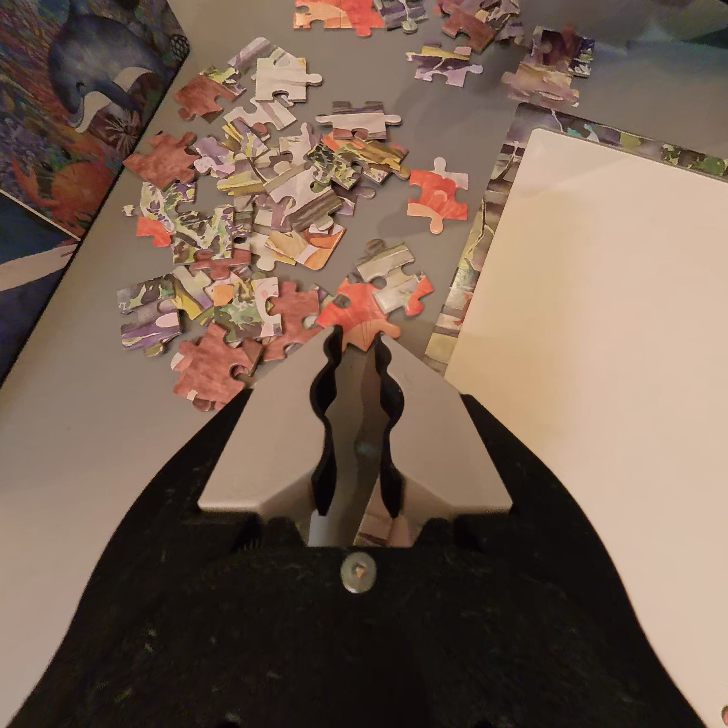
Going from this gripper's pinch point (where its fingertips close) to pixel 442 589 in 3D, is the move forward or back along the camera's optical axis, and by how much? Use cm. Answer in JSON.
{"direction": "back", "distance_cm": 10.4}

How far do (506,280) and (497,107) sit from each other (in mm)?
117

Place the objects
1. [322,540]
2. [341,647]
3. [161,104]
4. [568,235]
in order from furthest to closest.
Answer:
[161,104], [568,235], [322,540], [341,647]

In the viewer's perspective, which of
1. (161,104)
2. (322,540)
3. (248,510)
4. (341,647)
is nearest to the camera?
(341,647)

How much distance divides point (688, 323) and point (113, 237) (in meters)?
0.311

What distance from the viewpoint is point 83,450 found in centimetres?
14.6

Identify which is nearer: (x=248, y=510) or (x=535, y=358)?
(x=248, y=510)

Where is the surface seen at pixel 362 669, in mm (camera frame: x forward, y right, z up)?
(41, 0, -41)

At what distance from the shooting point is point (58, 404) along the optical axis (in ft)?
0.495

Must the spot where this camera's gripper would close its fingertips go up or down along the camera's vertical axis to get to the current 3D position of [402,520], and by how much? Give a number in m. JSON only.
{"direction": "down", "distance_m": 0.085}

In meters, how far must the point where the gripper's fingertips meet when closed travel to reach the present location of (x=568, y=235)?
0.128

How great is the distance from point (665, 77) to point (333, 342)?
273 millimetres

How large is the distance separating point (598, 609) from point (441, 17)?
1.037 feet

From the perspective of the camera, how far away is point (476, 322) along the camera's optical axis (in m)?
0.159

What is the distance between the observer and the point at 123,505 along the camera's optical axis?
0.461ft

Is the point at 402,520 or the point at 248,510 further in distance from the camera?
the point at 402,520

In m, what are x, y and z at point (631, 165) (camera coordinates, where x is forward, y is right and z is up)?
(0.178, 0.156, 0.116)

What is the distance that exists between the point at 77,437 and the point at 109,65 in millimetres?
195

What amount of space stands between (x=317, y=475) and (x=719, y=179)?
273 mm

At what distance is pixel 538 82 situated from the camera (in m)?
0.192

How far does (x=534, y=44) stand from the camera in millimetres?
199

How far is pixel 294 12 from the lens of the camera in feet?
0.685

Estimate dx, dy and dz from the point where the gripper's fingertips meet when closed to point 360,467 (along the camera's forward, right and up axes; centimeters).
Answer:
(-0.9, -0.2, -6.3)

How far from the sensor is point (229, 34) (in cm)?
20.5

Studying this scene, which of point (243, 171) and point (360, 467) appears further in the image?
point (243, 171)

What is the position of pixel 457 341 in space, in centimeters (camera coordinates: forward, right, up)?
(15.7, 4.8, 1.1)

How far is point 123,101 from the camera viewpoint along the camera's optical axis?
172 millimetres
